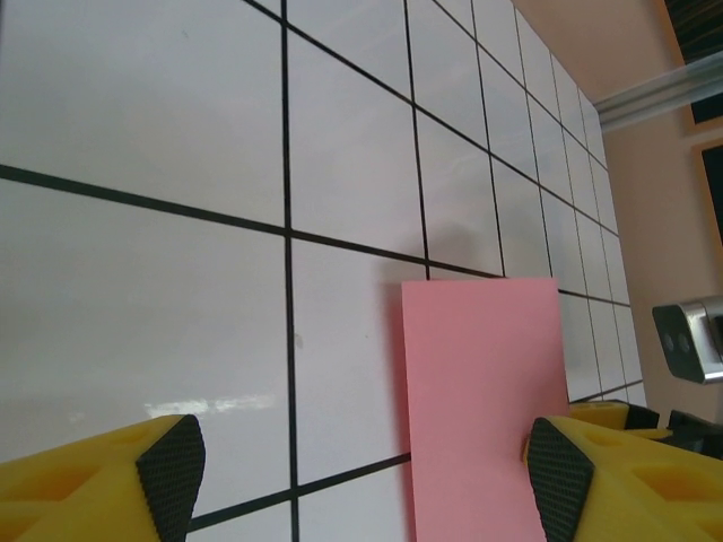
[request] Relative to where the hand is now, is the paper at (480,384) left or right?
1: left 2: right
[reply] 2
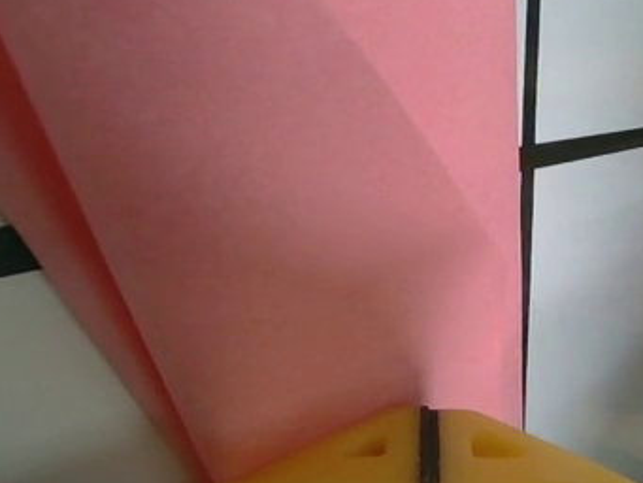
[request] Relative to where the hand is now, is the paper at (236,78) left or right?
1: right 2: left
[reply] 2
